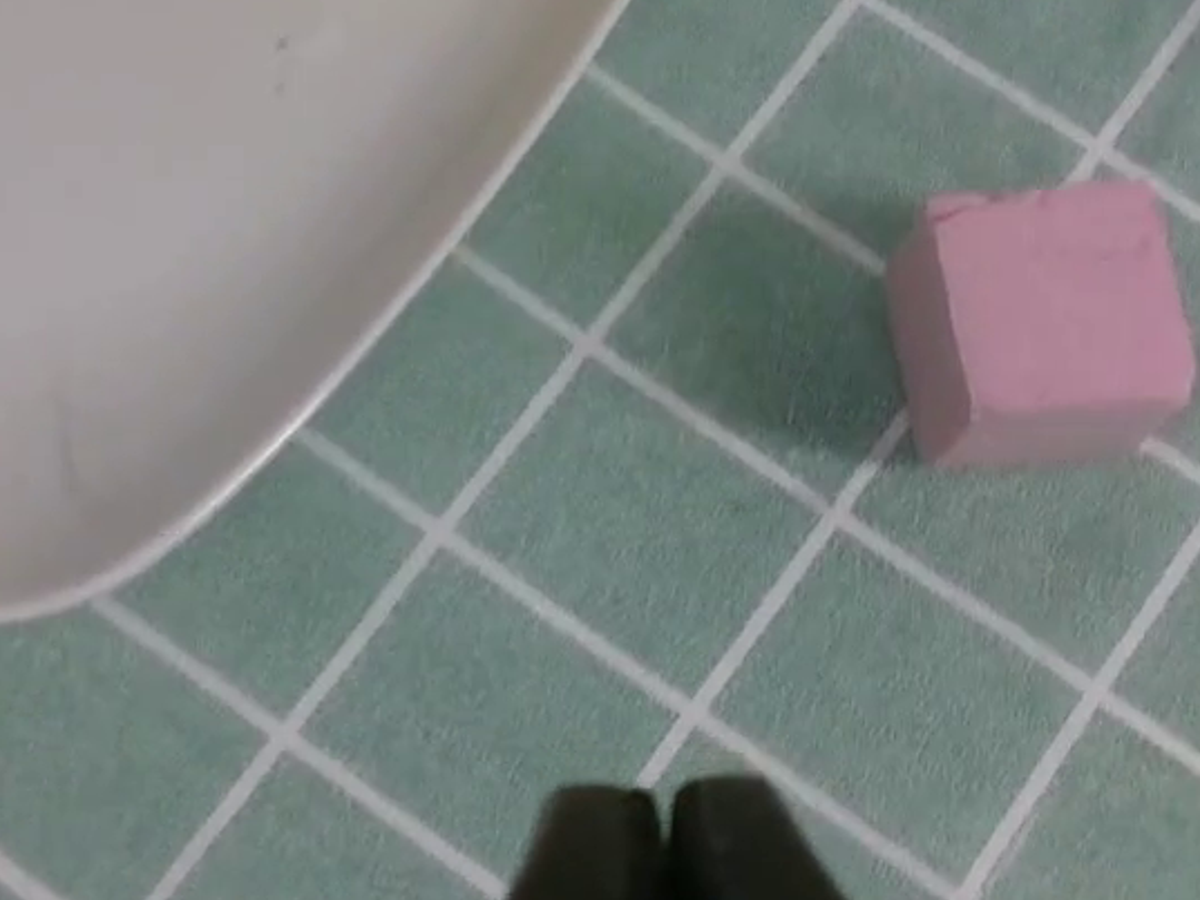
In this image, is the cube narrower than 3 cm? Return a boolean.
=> False
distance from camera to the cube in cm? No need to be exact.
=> 30 cm
